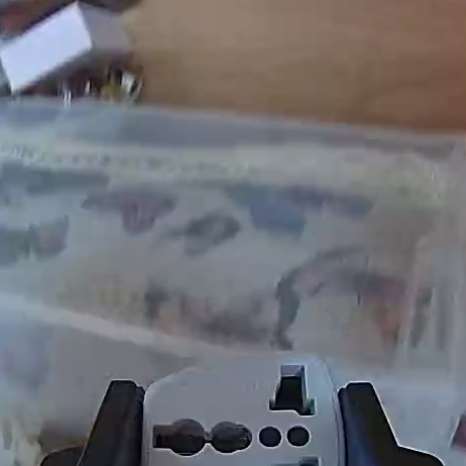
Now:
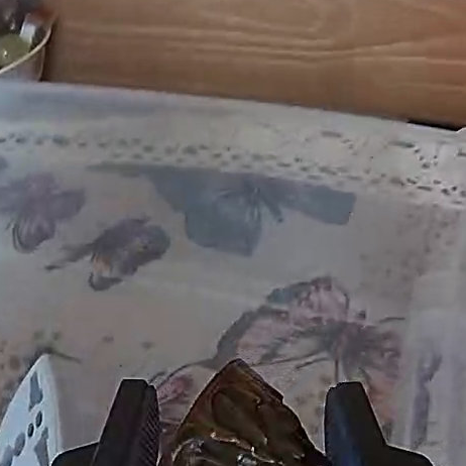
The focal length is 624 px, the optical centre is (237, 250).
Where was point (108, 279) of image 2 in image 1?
[197, 251]
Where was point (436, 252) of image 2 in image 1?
[430, 234]
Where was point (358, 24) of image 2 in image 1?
[375, 80]
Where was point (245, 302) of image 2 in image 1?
[290, 267]
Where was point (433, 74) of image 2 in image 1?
[433, 117]
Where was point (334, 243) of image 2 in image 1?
[357, 228]
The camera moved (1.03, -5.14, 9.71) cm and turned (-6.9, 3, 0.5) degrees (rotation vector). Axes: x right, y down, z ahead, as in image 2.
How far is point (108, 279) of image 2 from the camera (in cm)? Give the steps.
Match in image 1: (197, 251)
Lens distortion: small
Without the rotation = (197, 251) rotated by (6.9, -3, -0.5) degrees = (163, 176)
Parallax in y = 176 - 279 = -103 px
Pixels from centre = 176 - 250 = -74 px
Depth = (focal length * move down - pixels from centre * move ahead) / parallax = (624 * (-5.14) - (-74) * 9.71) / (-103) = (-3207.36 - (-718.54)) / (-103) = -2488.82 / (-103) = 24.2 cm
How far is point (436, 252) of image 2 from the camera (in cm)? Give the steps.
Match in image 1: (430, 234)
Lens distortion: too large to triangulate
Estimated depth ≈ 24.0 cm
